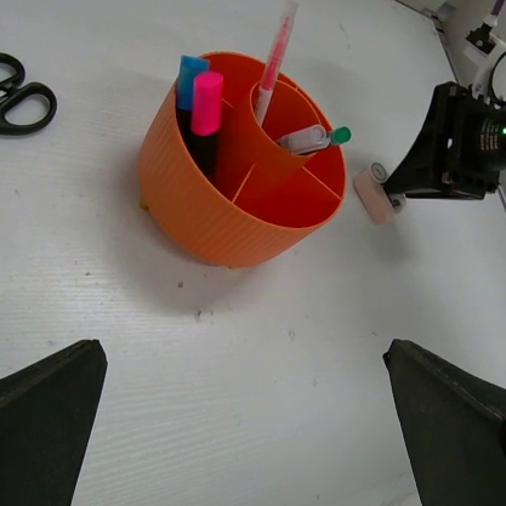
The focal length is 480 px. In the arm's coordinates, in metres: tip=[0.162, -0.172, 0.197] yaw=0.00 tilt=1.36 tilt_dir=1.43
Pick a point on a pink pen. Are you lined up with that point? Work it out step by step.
Pink pen: pixel (286, 23)
Spot straight below the gripper: (93, 433)
Gap right in the picture: about 0.047 m
Gap up in the picture: about 0.231 m
Picture right, in the arm's axes = (cos(yaw), sin(yaw)) = (cos(0.00), sin(0.00)) = (1.000, 0.000)
Picture up, in the arm's axes = (-sin(yaw), cos(yaw)) = (0.000, 1.000)
Move = gap right * picture right + gap up * picture up = 0.047 * (1.000, 0.000) + 0.231 * (0.000, 1.000) = (0.047, 0.231) m
New position = tip + move = (0.162, -0.172) + (0.047, 0.231) = (0.209, 0.059) m
Length of the move = sqrt(0.047^2 + 0.231^2) = 0.236 m
Lined up (within 0.02 m)? 0.236 >= 0.02, so no
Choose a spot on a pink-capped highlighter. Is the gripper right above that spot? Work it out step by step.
Pink-capped highlighter: pixel (208, 85)
Spot straight below the gripper: (93, 433)
Gap right in the picture: about 0.012 m
Gap up in the picture: about 0.192 m
Picture right, in the arm's axes = (cos(yaw), sin(yaw)) = (cos(0.00), sin(0.00)) = (1.000, 0.000)
Picture up, in the arm's axes = (-sin(yaw), cos(yaw)) = (0.000, 1.000)
Move = gap right * picture right + gap up * picture up = 0.012 * (1.000, 0.000) + 0.192 * (0.000, 1.000) = (0.012, 0.192) m
New position = tip + move = (0.162, -0.172) + (0.012, 0.192) = (0.174, 0.020) m
Length of the move = sqrt(0.012^2 + 0.192^2) = 0.192 m
Lined up (within 0.02 m)? 0.192 >= 0.02, so no
